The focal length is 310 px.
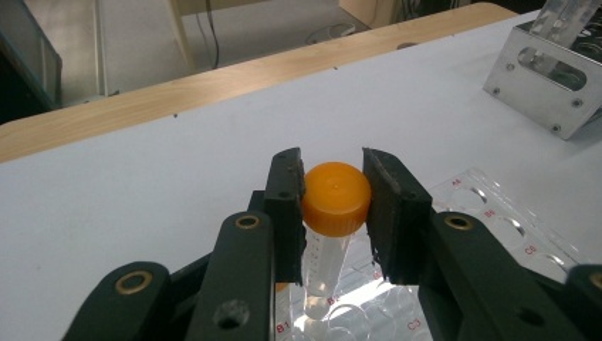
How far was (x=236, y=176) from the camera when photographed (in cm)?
27.0

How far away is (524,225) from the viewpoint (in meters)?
0.237

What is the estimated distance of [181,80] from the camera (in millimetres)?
408

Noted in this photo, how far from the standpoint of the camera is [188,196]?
0.839 feet

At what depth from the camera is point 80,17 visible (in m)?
2.157

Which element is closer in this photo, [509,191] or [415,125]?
[509,191]

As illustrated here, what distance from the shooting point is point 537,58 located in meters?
0.296

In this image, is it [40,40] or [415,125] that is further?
[40,40]

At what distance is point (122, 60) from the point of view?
1.757 meters

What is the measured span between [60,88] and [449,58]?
1.732m

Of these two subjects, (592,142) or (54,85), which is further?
(54,85)

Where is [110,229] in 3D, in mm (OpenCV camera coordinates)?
(-145, 46, 235)

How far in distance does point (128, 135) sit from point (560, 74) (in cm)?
41.7

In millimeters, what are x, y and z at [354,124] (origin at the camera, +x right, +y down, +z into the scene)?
(56, -47, 316)

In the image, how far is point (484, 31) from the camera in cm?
45.6

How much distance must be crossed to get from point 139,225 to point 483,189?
282 millimetres

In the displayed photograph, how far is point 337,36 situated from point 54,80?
151.1cm

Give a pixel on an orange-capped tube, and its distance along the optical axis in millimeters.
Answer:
(334,206), 91 millimeters
